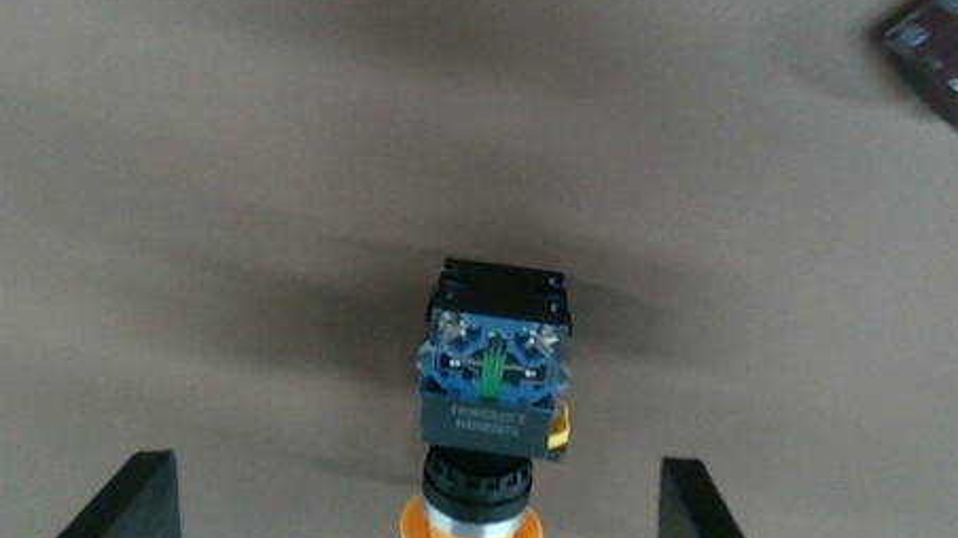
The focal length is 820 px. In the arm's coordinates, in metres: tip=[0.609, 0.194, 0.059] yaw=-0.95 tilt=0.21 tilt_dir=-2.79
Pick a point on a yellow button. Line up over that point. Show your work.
Yellow button: pixel (486, 420)
Where the gripper would land: (442, 372)
Offset right in the image ≈ 0.011 m
Offset up in the image ≈ -0.013 m
Image right, in the arm's axes = (cos(yaw), sin(yaw)) = (cos(-0.95), sin(-0.95)) = (0.582, -0.813)
Image up, in the arm's axes = (-sin(yaw), cos(yaw)) = (0.813, 0.582)
Move = offset right * image right + offset up * image up = 0.011 * (0.582, -0.813) + (-0.013) * (0.813, 0.582) = (-0.004, -0.017) m
Target = tip + move = (0.609, 0.194) + (-0.004, -0.017) = (0.605, 0.177) m
Length of the move = sqrt((-0.004)^2 + (-0.017)^2) = 0.017 m
Lined up to begin with (within 0.02 m)? 0.017 < 0.02, so yes
